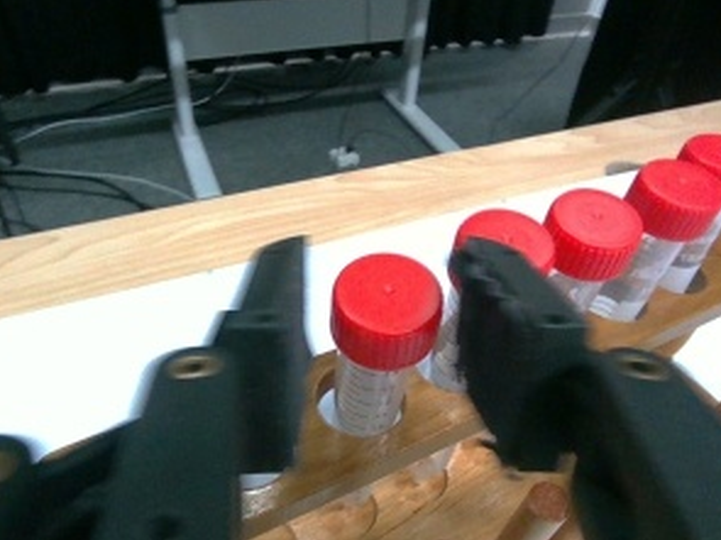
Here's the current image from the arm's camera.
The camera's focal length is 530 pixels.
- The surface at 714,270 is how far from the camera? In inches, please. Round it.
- 7 in.
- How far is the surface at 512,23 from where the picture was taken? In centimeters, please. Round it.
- 235 cm.
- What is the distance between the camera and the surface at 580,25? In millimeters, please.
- 2619 mm.
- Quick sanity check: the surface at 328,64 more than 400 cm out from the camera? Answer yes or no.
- No.
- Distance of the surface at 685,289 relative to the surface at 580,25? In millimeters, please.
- 2888 mm.
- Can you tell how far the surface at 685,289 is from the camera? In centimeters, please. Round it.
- 18 cm.
